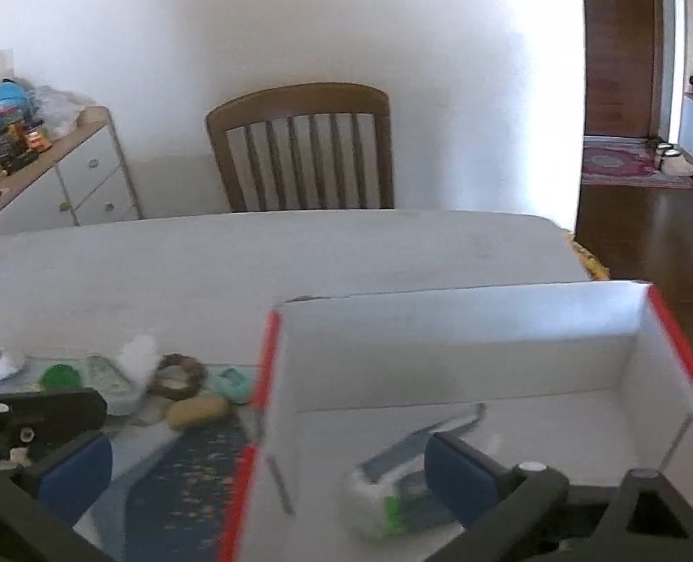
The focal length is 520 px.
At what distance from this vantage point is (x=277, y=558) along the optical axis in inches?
11.31

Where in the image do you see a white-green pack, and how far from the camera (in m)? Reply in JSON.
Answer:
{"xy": [376, 503], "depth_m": 0.280}

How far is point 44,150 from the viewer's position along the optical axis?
1.128 metres

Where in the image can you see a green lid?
(60, 377)

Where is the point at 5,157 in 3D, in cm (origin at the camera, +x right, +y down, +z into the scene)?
(-83.9, -33.2, 107.5)

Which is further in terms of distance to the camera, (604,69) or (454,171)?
(604,69)

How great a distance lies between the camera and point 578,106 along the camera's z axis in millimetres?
1204

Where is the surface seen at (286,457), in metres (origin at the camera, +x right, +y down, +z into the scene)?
(-0.038, 0.117, 0.327)

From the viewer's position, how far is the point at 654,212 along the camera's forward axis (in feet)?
6.853

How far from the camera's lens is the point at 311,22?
3.761 feet

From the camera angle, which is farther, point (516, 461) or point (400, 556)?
point (516, 461)

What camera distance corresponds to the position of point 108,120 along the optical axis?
1294 mm

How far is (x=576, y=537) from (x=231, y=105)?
4.048 feet

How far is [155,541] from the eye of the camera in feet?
1.041

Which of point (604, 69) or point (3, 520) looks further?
point (604, 69)

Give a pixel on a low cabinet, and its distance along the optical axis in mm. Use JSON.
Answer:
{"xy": [73, 177], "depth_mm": 1132}

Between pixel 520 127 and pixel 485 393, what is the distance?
105.2 cm

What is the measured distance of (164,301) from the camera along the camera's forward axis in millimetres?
563

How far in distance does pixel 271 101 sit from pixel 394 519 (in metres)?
1.084

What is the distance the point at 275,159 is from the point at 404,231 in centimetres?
75.2
